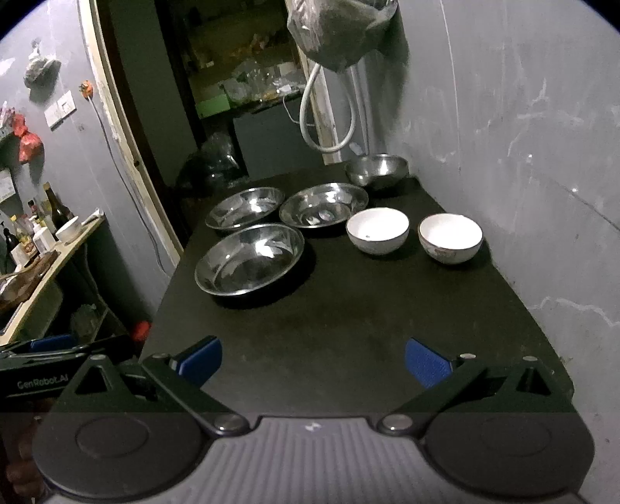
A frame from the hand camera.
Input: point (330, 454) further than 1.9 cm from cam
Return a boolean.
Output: true
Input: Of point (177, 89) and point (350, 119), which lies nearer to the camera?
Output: Point (350, 119) is the nearer one.
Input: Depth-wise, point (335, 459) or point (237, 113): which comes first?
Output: Closer: point (335, 459)
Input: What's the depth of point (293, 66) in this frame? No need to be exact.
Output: Roughly 171 cm.
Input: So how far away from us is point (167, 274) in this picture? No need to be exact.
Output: Somewhere near 118 cm.
